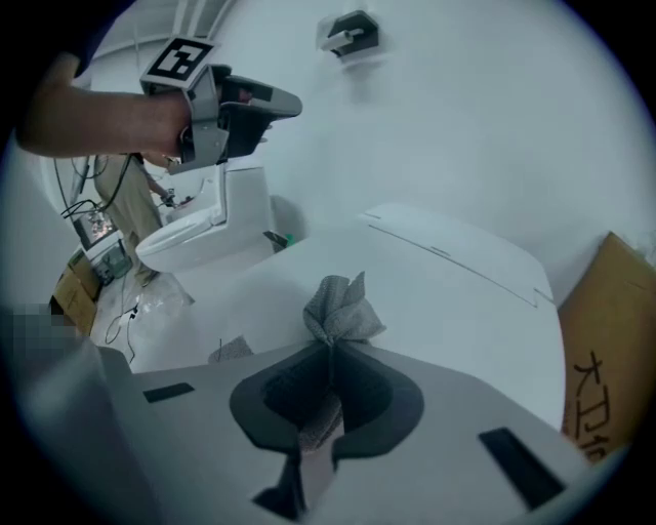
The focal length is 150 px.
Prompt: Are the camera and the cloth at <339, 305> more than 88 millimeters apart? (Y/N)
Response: Y

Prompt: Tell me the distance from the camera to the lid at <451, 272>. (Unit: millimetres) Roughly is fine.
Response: 181

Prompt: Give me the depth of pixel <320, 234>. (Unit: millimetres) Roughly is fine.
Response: 273

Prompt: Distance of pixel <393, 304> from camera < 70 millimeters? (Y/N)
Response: N

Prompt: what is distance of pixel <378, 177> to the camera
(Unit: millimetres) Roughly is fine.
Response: 502

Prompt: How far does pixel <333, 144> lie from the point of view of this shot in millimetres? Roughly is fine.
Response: 555

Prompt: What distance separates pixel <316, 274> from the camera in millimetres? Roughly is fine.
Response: 195

